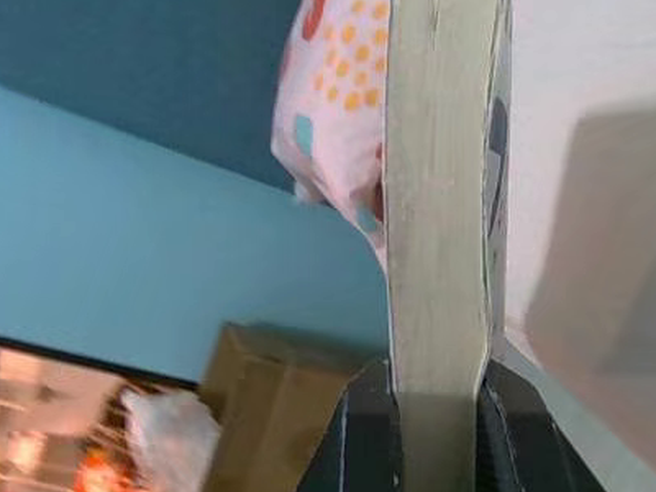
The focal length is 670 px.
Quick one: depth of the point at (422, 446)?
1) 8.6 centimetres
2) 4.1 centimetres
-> 1
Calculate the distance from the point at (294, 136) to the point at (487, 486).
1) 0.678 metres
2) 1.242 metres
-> 1
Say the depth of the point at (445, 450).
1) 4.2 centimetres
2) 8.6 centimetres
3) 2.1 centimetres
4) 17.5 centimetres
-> 2
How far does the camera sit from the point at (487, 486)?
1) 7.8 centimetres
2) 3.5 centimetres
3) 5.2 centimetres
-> 1
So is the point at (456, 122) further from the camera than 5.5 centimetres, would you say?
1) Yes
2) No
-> 1
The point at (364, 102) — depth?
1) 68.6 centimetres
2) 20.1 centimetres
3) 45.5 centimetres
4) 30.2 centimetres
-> 1
